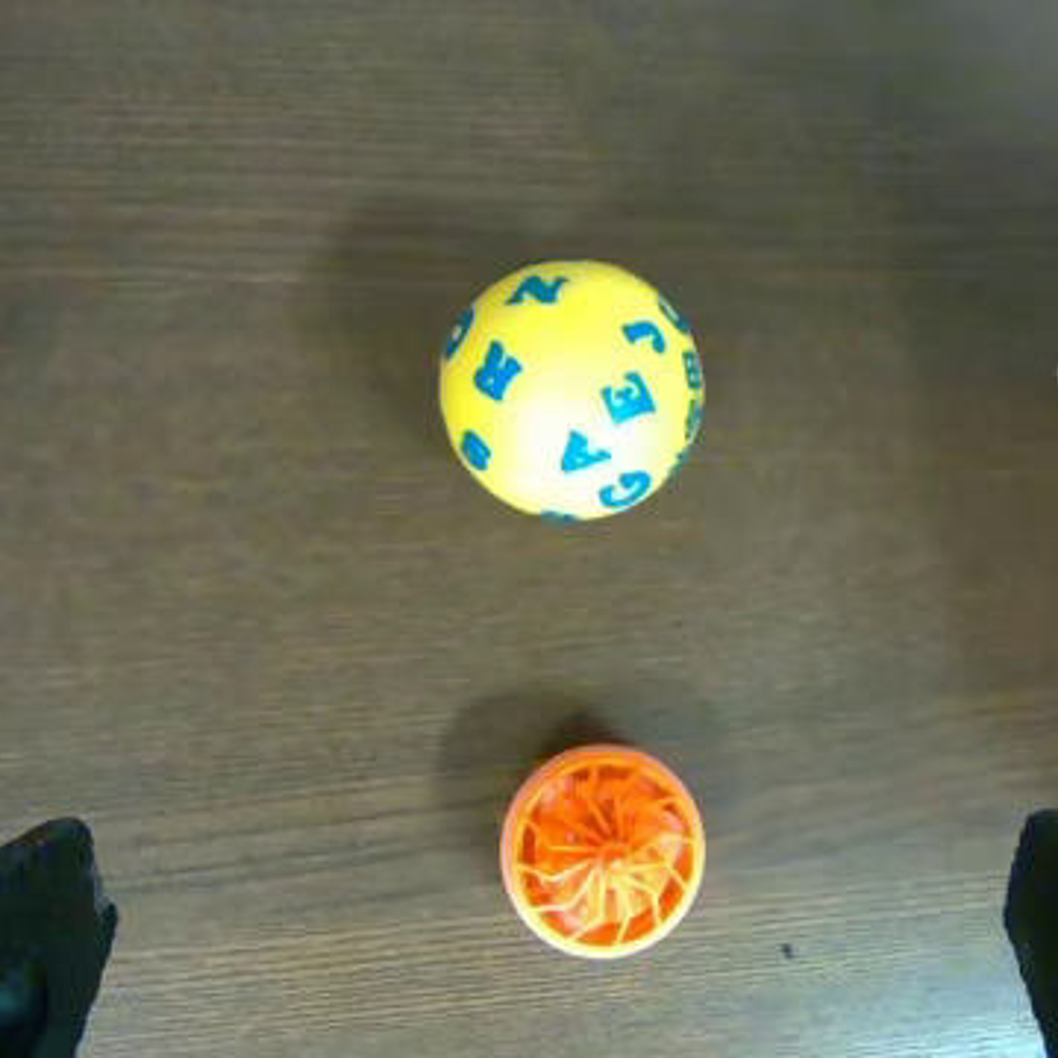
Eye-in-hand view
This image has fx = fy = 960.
If this photo were rotated 180 degrees, which would then sit nearer the top edge, the yellow ball or the orange disc?
the orange disc
If y counts upward from the bottom of the image, does min(y of the yellow ball, y of the orange disc) equal the y of the yellow ball?
no
